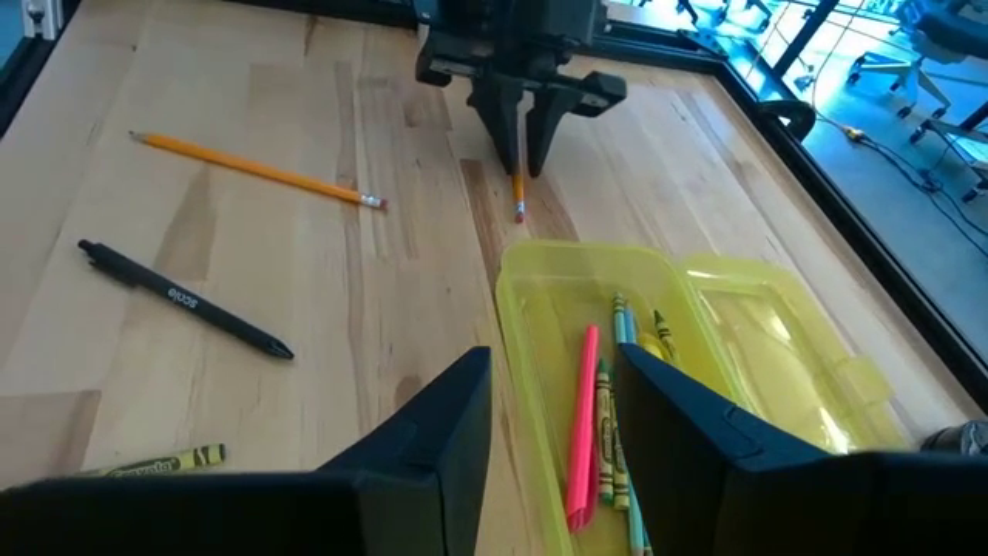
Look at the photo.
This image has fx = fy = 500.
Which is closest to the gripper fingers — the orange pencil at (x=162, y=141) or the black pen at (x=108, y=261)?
the black pen
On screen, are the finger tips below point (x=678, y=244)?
yes
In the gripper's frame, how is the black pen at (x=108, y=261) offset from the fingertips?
24.4 cm left, 3.6 cm down, 18.1 cm forward
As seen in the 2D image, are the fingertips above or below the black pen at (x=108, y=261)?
below
